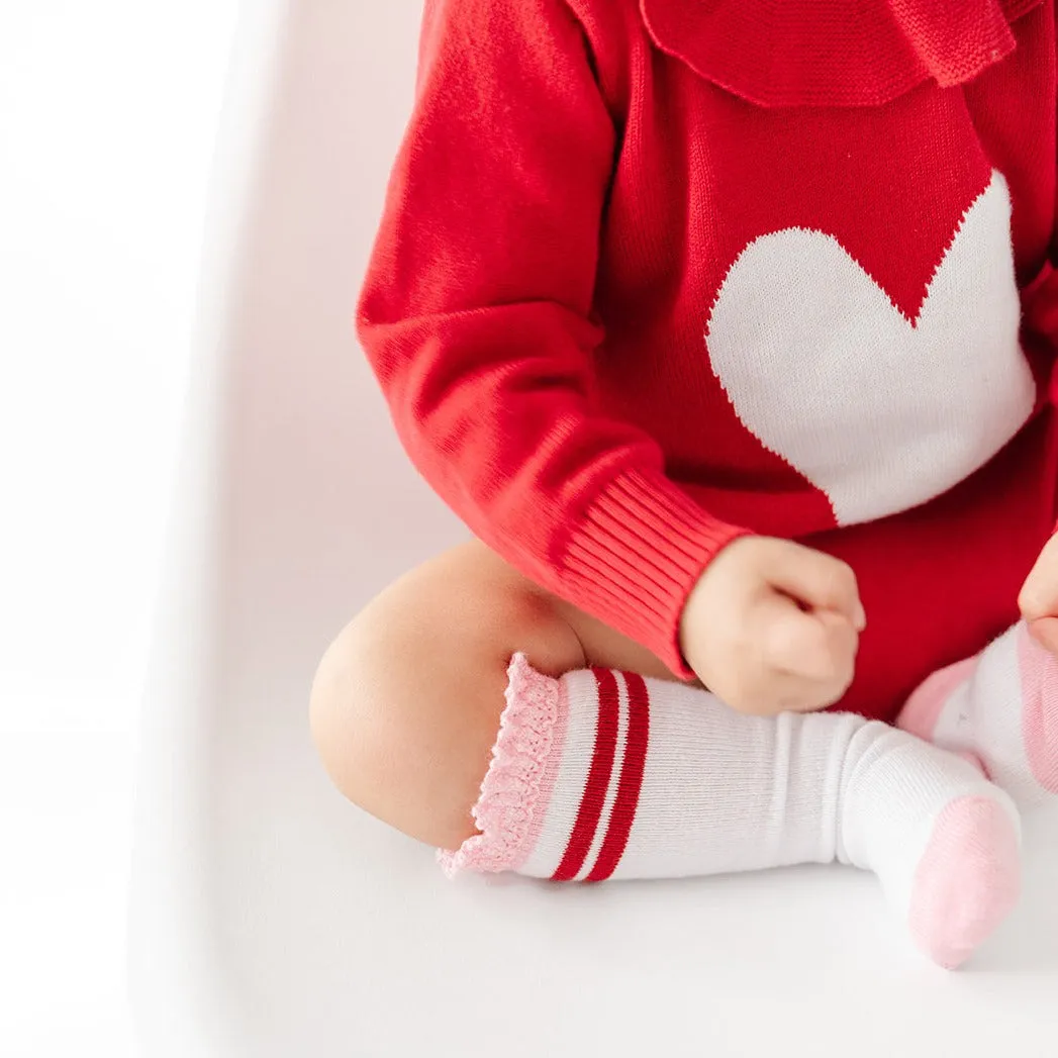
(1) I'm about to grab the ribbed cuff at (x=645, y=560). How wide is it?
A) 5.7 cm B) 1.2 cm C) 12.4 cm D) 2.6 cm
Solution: A) 5.7 cm
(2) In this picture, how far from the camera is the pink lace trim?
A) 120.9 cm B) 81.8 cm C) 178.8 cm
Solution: B) 81.8 cm
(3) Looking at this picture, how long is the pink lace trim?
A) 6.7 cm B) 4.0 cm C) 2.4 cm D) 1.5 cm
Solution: A) 6.7 cm
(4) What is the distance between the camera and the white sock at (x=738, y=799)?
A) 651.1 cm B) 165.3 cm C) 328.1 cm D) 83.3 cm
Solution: D) 83.3 cm
